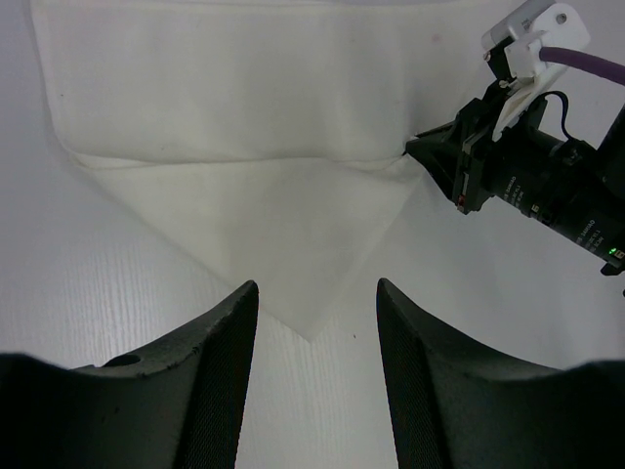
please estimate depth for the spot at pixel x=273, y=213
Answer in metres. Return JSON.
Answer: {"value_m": 0.346}
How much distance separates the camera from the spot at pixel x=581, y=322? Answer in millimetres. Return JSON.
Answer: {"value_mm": 473}
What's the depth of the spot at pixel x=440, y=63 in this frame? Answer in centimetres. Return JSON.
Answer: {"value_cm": 40.6}
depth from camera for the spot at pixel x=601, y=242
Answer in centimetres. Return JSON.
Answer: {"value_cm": 24.7}
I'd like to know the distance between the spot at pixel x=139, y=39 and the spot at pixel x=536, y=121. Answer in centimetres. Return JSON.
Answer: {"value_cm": 32.2}
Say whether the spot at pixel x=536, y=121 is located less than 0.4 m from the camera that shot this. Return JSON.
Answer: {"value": true}
